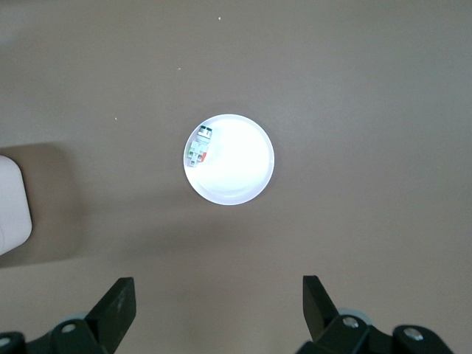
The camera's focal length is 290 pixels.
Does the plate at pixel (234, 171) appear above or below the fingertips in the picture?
Above
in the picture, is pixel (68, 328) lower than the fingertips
Yes
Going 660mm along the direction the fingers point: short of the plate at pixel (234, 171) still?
No
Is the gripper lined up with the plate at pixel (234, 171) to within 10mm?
No
